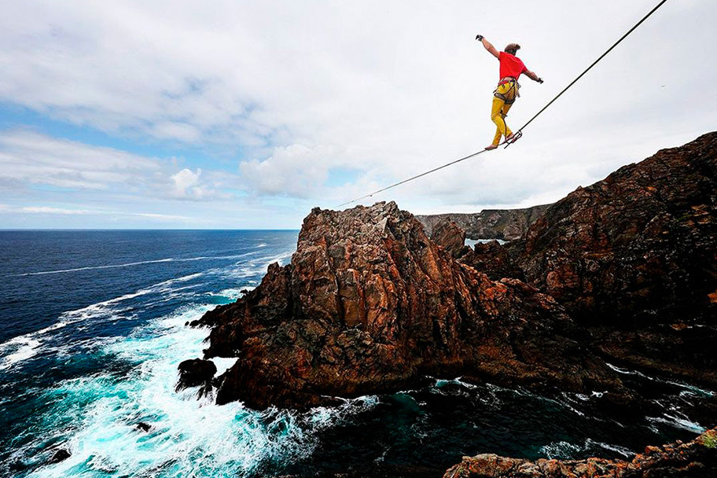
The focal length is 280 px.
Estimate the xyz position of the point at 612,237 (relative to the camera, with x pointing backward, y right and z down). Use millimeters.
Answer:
(-30869, 27427, -44)

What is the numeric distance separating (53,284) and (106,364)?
49.3 metres

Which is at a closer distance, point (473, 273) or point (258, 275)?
point (473, 273)

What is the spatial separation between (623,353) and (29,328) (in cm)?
6858

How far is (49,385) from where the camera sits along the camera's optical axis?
2483 cm

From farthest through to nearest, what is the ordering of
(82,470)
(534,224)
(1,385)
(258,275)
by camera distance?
(258,275), (534,224), (1,385), (82,470)

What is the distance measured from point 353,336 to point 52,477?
1976 centimetres

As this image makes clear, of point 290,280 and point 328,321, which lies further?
point 290,280

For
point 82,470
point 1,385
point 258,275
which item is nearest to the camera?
point 82,470

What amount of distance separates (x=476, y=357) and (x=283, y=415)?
17760mm

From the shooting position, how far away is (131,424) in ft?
66.0

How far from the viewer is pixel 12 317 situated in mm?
40268

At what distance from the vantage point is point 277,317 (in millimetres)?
29278

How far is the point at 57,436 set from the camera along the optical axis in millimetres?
19032

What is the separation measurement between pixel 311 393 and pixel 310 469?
5.78 meters

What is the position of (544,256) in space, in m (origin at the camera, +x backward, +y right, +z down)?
(-34.62, 22.58, 2.24)

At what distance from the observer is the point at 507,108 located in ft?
33.2

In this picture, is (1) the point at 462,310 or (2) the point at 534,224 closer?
(1) the point at 462,310

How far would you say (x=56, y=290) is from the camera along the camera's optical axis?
55214mm

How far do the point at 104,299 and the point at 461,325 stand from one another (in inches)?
2387

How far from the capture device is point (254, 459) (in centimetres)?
1743

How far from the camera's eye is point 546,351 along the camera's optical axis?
26671mm

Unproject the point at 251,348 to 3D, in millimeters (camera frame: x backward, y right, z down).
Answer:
(-23768, -9012, 9264)
